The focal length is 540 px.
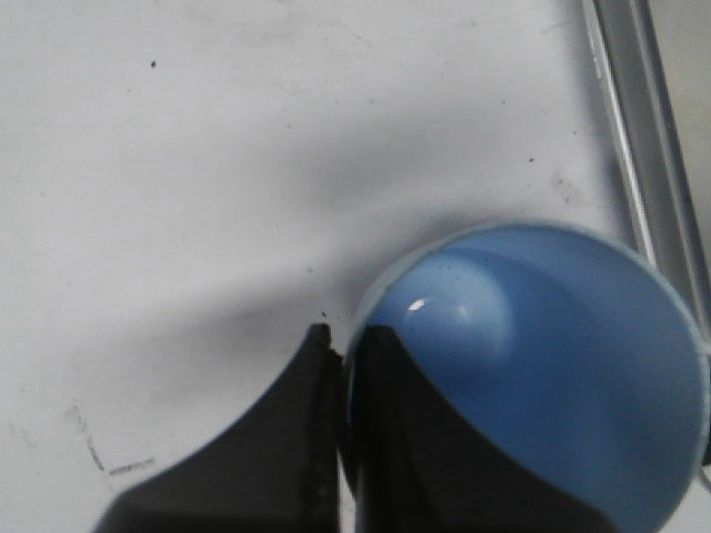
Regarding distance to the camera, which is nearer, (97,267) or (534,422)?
(534,422)

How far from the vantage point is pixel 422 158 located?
18.6cm

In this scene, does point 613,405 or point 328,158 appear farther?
point 328,158

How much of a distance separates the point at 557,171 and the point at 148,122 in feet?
0.46

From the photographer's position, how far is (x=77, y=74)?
18.1 cm

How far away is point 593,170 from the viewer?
0.614 feet

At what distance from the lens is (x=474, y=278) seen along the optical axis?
0.18m

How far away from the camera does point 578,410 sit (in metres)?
0.15

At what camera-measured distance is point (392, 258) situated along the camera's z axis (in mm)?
188

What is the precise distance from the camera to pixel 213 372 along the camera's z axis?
0.19 metres

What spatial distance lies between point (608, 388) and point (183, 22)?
0.17 meters

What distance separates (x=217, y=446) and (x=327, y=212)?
122 mm

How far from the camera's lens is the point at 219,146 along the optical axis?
18.4 cm

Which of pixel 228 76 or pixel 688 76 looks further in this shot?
pixel 228 76

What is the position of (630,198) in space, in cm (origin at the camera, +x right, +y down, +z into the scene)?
(8.6, -1.4, 17.2)

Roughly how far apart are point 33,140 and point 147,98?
40 mm

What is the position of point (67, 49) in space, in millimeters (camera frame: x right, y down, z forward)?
(-95, -63, 181)

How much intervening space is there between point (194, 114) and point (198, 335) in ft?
0.25

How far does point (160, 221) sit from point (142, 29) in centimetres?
6.3

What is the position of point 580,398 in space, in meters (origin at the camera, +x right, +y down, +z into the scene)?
(0.061, 0.043, 0.150)

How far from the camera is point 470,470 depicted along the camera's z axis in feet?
0.22
